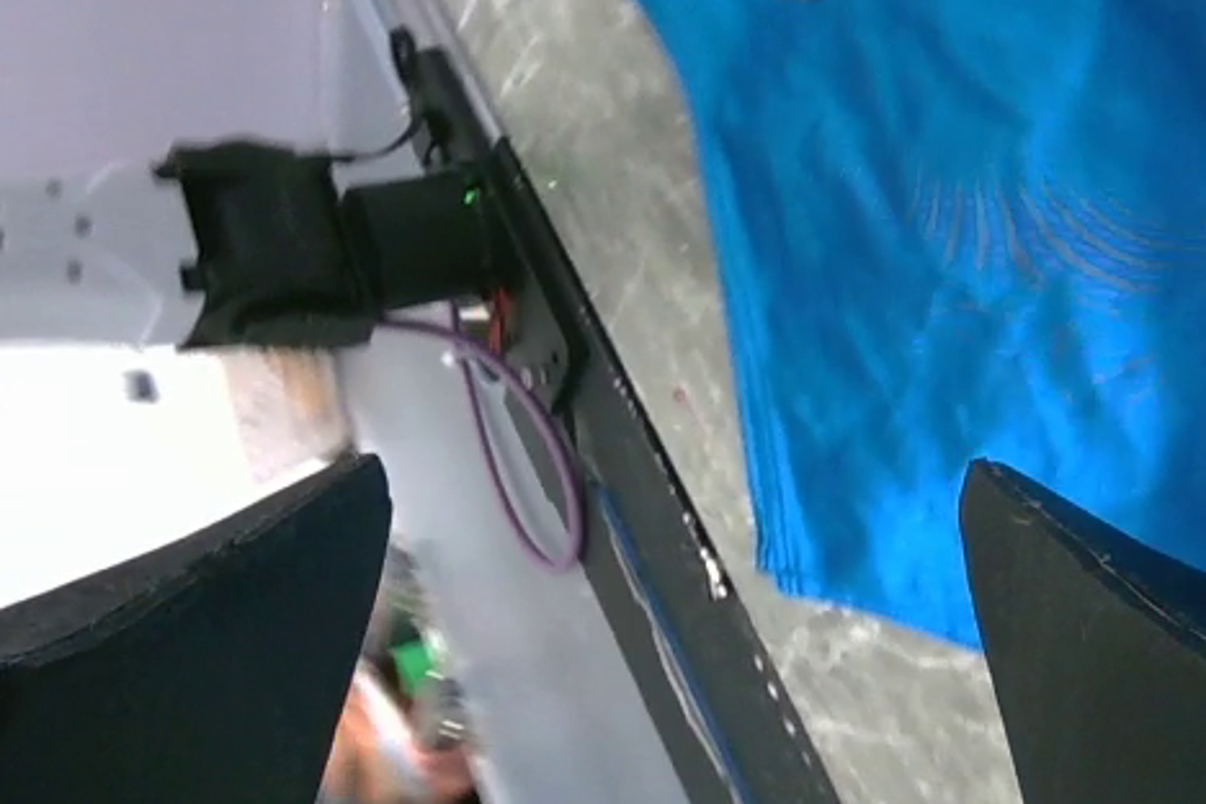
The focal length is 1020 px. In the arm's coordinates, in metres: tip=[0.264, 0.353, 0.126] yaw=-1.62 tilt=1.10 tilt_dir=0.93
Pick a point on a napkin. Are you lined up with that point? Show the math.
Napkin: at (1101, 130)
Going straight down, the gripper lands at: (1138, 354)
Error right in the image: about -0.014 m
Error up in the image: about 0.042 m
Image right, in the arm's axes = (cos(yaw), sin(yaw)) = (cos(-1.62), sin(-1.62)) = (-0.049, -0.999)
Image up, in the arm's axes = (-sin(yaw), cos(yaw)) = (0.999, -0.049)
Move = error right * image right + error up * image up = -0.014 * (-0.049, -0.999) + 0.042 * (0.999, -0.049) = (0.043, 0.012) m
New position = tip + move = (0.264, 0.353) + (0.043, 0.012) = (0.307, 0.365) m
Length of the move = sqrt(0.043^2 + 0.012^2) = 0.045 m
Lined up (within 0.02 m)? 0.045 >= 0.02, so no
